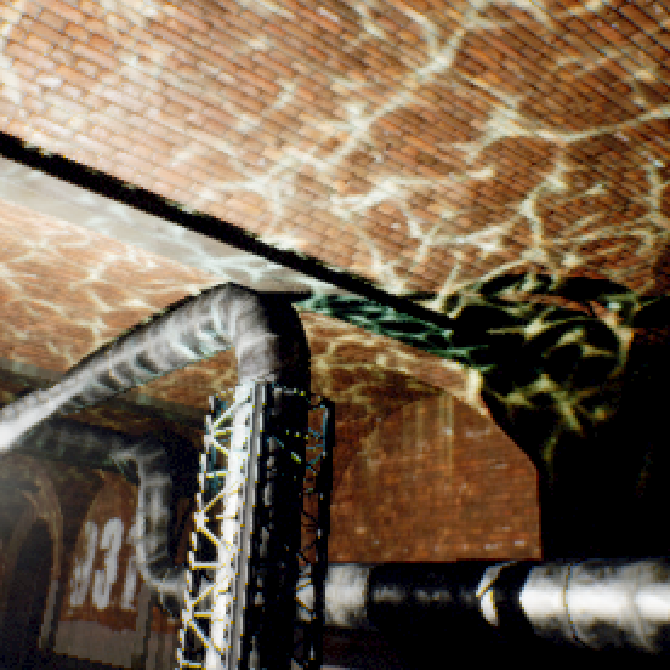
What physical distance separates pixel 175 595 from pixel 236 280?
16.5 ft

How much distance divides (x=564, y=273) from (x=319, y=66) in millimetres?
3300

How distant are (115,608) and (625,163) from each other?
14.9m

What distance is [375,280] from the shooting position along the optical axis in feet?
22.4

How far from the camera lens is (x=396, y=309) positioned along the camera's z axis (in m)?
7.03

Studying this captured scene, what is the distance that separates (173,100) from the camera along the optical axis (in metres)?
4.85

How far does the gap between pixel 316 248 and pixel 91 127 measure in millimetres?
2131

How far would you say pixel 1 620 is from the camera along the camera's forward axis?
871 inches

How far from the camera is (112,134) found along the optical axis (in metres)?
5.05

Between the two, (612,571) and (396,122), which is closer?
(396,122)

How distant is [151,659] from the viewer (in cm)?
1488

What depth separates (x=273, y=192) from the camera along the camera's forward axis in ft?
18.8

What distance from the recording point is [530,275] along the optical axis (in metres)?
6.98

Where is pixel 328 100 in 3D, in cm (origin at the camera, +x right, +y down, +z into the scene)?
(-5, -153, 495)

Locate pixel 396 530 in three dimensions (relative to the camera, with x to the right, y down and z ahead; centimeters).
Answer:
(79, 262, 1096)

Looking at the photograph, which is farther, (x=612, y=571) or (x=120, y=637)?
(x=120, y=637)

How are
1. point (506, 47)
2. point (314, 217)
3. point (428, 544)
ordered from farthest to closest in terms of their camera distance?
1. point (428, 544)
2. point (314, 217)
3. point (506, 47)

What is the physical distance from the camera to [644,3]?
160 inches

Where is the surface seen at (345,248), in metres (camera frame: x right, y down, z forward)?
(0.07, -0.73, 6.40)

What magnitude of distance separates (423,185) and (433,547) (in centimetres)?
600

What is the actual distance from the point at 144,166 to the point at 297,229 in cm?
135

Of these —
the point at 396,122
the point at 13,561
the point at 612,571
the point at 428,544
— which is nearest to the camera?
the point at 396,122
